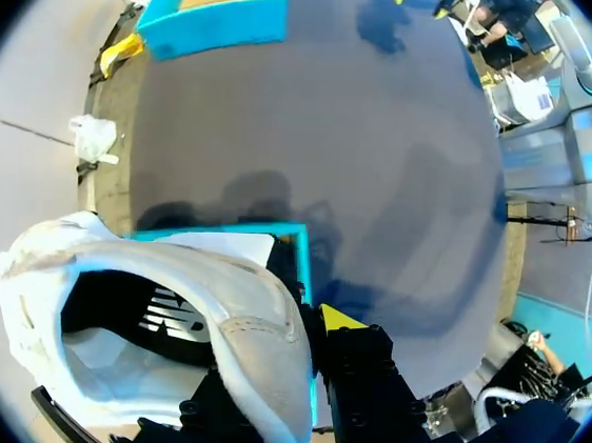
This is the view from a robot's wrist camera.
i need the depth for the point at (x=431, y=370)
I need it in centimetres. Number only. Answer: 45.4
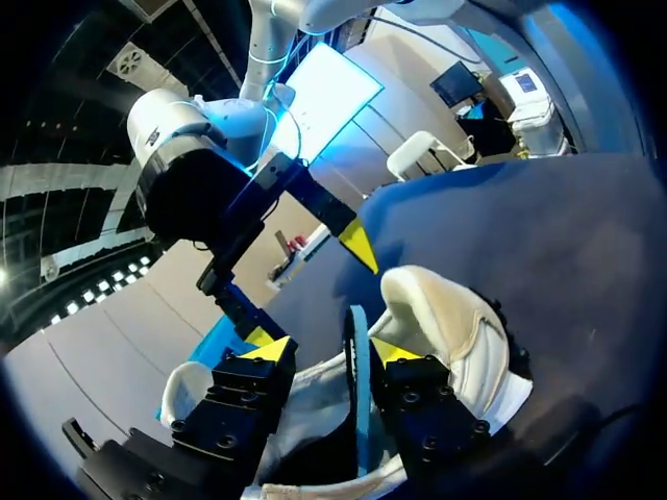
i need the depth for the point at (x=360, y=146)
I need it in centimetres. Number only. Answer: 193.4
